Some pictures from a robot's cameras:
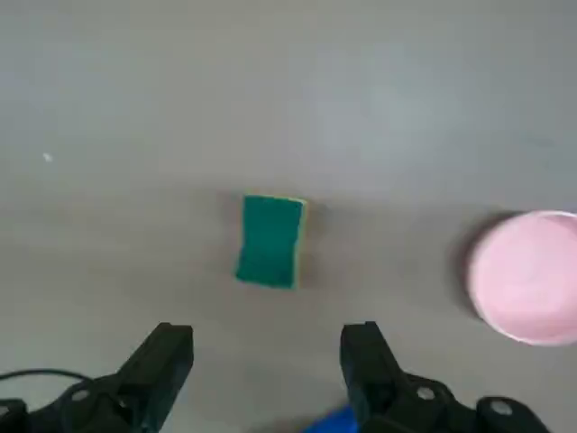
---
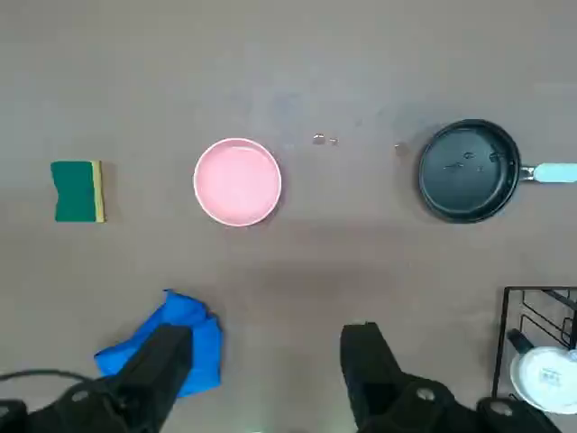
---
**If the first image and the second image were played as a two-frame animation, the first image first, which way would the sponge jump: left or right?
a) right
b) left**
b

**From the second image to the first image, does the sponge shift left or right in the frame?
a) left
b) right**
b

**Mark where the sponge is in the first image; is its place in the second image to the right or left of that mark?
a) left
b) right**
a

